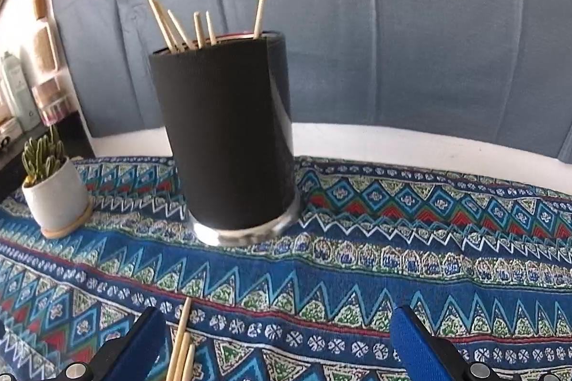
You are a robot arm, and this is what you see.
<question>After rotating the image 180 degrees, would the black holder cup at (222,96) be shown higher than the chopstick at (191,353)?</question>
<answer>no</answer>
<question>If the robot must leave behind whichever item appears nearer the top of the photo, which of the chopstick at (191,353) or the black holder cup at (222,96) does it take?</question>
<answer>the chopstick</answer>
